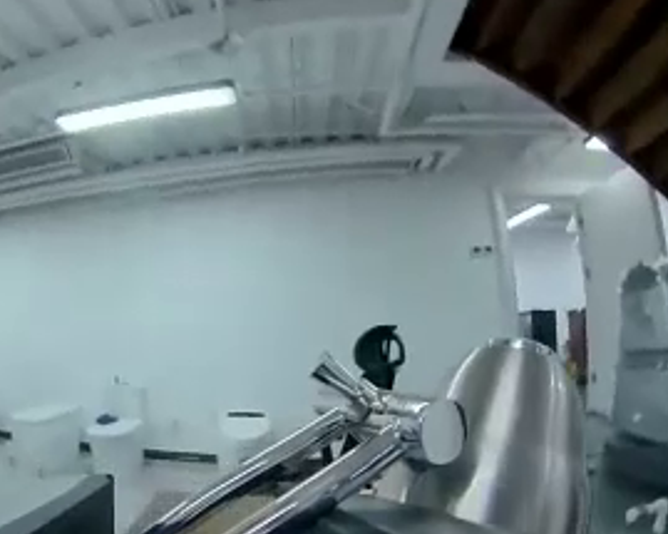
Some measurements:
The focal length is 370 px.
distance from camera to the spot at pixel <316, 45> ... 2.52 metres
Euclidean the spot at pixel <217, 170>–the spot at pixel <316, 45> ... 1.43 metres
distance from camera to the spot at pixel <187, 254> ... 3.42 metres
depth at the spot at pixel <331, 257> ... 3.71 metres
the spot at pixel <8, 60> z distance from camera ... 1.77 metres
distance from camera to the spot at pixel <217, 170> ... 3.33 metres
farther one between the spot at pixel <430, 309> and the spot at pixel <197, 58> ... the spot at pixel <430, 309>
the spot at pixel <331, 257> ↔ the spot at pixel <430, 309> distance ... 1.08 metres
